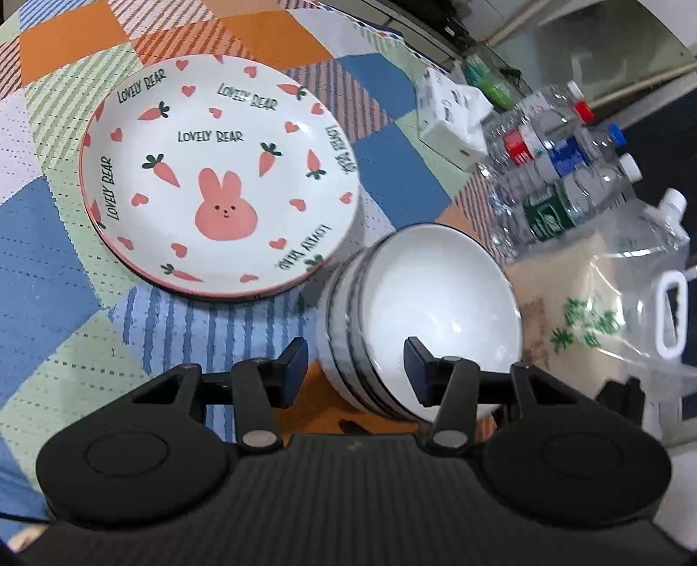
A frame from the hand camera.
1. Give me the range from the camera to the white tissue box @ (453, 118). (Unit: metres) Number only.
0.374
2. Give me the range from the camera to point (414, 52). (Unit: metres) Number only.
0.524
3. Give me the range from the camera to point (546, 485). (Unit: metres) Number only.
0.040
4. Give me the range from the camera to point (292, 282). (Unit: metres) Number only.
0.185
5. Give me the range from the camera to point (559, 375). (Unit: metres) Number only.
0.283
